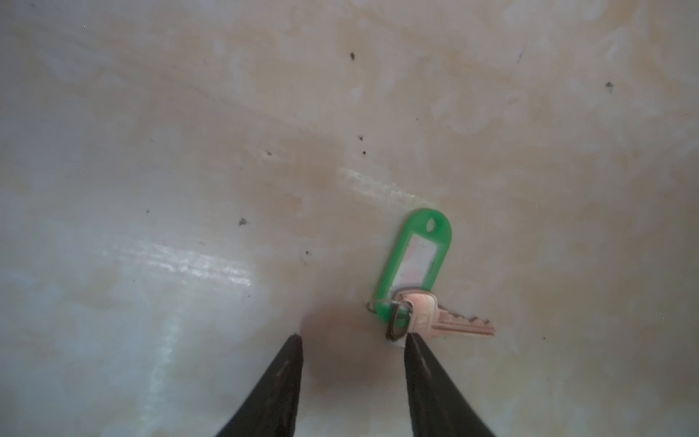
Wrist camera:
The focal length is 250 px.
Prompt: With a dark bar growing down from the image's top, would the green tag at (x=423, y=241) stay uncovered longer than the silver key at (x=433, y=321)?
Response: no

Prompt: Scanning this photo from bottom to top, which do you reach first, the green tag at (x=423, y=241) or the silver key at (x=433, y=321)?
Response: the silver key

